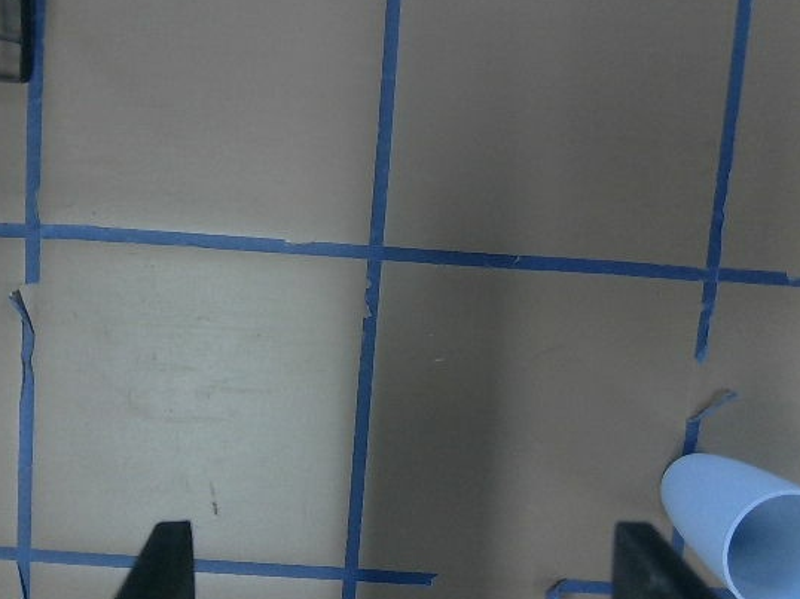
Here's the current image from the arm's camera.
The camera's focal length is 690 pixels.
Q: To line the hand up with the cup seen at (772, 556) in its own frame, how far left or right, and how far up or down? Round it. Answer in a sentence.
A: The gripper should go 27 cm to the right and 15 cm down.
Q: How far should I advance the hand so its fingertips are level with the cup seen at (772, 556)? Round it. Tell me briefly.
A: 28 cm in the pointing direction.
